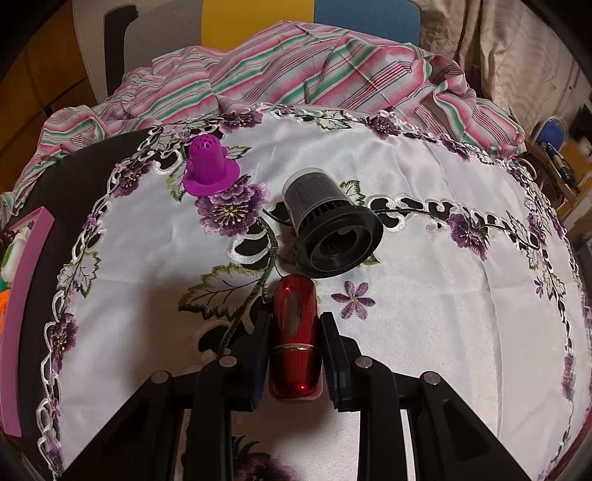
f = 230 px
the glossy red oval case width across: 0.8 inches
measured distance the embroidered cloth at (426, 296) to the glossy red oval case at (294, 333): 4.4 inches
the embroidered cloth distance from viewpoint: 6.0 inches
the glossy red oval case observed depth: 4.1 inches
